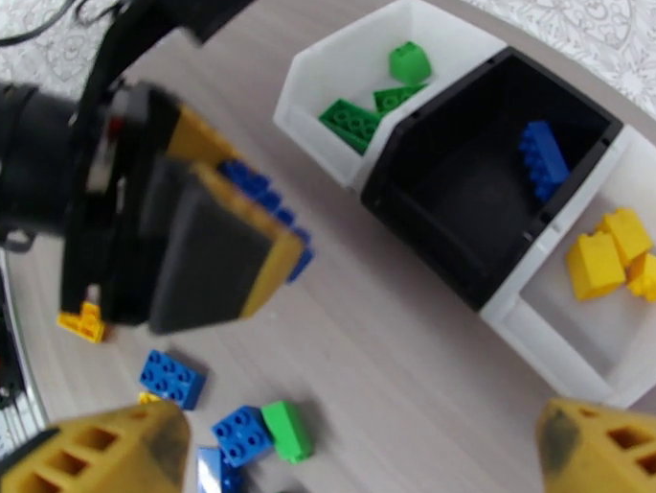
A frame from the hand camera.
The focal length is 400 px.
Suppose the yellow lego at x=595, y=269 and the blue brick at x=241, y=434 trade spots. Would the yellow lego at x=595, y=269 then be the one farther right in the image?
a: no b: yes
a
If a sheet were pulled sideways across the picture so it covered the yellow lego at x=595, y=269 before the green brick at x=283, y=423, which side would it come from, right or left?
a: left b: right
b
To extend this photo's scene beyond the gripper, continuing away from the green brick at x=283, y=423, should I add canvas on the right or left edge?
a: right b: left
a
